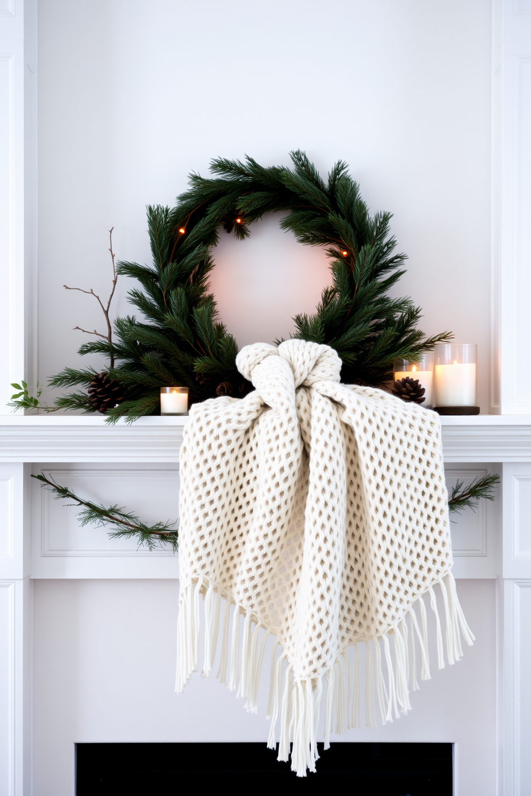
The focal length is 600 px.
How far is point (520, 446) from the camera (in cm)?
119.1
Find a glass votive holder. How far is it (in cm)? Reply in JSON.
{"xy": [455, 378], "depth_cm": 119.0}
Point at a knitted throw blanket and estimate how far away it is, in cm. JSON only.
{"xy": [313, 544], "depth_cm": 99.2}
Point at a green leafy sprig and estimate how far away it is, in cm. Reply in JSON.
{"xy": [114, 518], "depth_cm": 126.0}
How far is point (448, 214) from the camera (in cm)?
131.8
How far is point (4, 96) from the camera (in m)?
1.233
